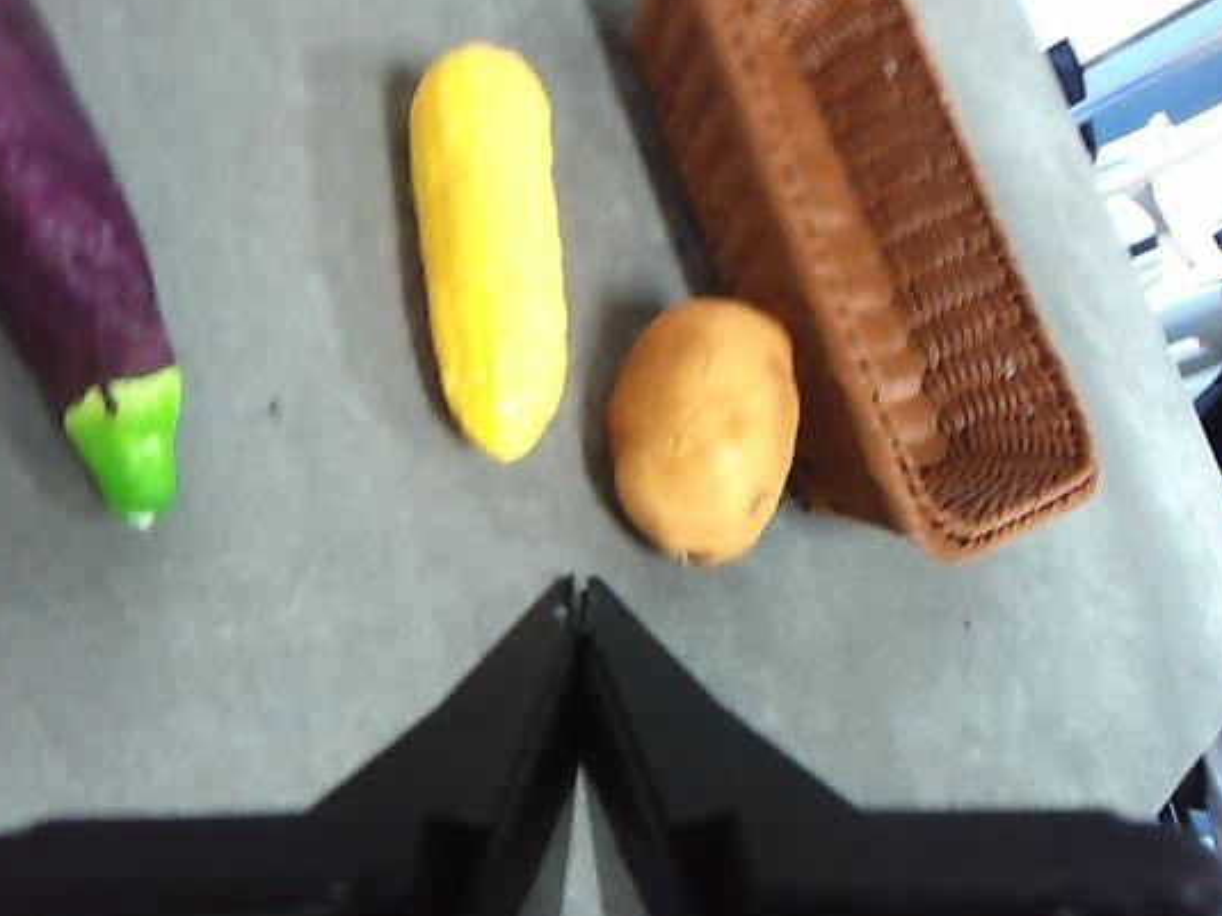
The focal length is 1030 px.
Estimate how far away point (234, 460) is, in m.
0.26
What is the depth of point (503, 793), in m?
0.08
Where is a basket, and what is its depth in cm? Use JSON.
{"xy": [830, 174], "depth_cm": 53.9}
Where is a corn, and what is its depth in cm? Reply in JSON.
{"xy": [480, 106], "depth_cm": 31.2}
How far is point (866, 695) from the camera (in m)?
0.41
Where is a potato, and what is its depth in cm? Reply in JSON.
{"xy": [704, 400], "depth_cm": 32.4}
